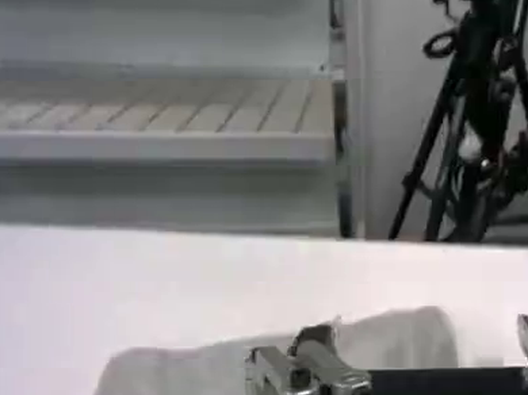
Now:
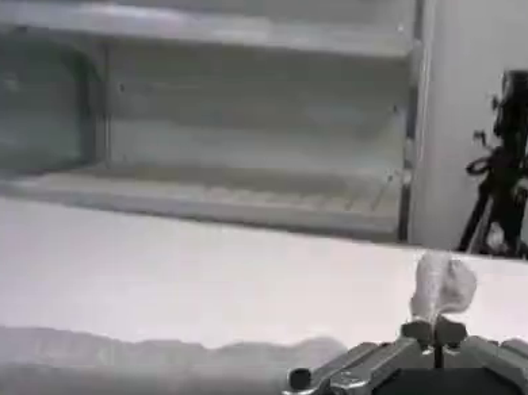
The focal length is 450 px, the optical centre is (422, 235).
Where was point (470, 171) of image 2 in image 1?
[429, 51]
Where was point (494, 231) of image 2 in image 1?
[468, 139]
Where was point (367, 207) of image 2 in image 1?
[288, 127]
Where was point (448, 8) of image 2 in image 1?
out of view
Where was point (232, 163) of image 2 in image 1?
[92, 61]
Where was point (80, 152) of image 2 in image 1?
out of view
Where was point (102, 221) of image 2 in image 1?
out of view
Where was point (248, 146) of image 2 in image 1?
[110, 34]
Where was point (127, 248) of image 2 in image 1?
out of view
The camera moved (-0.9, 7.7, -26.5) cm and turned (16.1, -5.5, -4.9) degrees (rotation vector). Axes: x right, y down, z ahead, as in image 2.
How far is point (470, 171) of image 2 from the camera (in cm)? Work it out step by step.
In image 1: (429, 51)
Lens distortion: small
Without the rotation = (429, 51) rotated by (-16.1, 5.5, 4.9) degrees = (480, 189)
Shift in y = 189 − 171 = 18 px
Pixels from centre = 189 − 235 = -46 px
Depth = (focal length × move down − pixels from centre × move ahead) / shift = (450 × 7.7 − (-46) × (-26.5)) / 18 = (3465 − 1219) / 18 = 2246 / 18 = 124.8 cm
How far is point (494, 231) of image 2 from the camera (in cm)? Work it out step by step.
In image 1: (468, 139)
Lens distortion: small
Without the rotation = (468, 139) rotated by (-16.1, 5.5, 4.9) degrees = (514, 273)
Shift in y = 273 − 231 = 42 px
Pixels from centre = 273 − 235 = 38 px
Depth = (focal length × move down − pixels from centre × move ahead) / shift = (450 × 7.7 − 38 × (-26.5)) / 42 = (3465 − (-1007)) / 42 = 4472 / 42 = 106.5 cm
